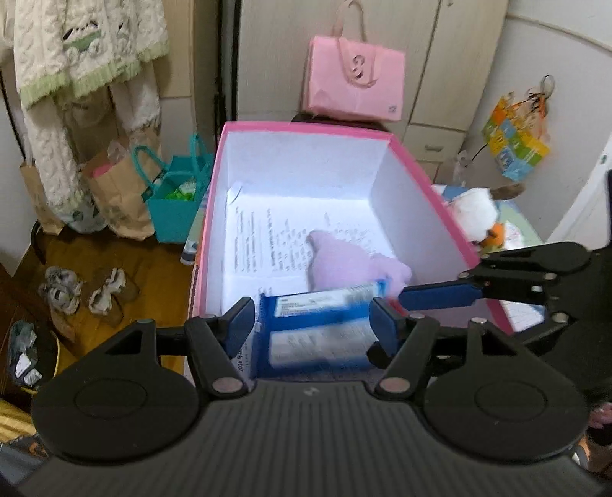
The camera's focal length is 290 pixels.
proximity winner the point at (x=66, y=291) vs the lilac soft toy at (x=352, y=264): The lilac soft toy at (x=352, y=264).
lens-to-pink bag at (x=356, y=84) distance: 80.0 cm.
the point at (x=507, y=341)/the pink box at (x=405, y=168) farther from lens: The pink box at (x=405, y=168).
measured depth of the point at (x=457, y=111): 104.6 cm.
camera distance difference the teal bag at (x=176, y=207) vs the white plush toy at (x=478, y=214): 46.6 cm.
